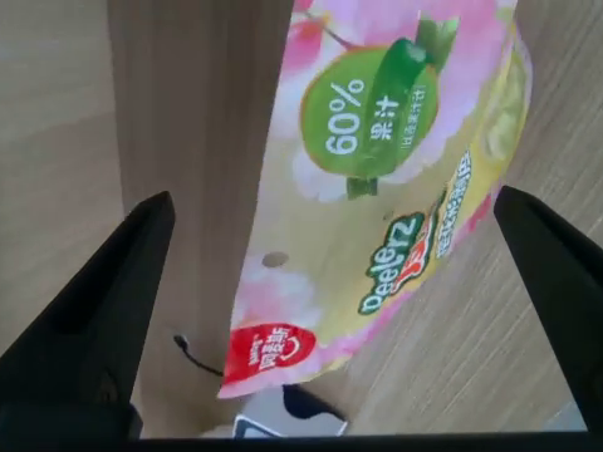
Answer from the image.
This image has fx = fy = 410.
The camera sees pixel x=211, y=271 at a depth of 17.5 in.
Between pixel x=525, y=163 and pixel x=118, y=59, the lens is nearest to pixel x=525, y=163.
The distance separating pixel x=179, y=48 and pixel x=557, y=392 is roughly 15.6 in.
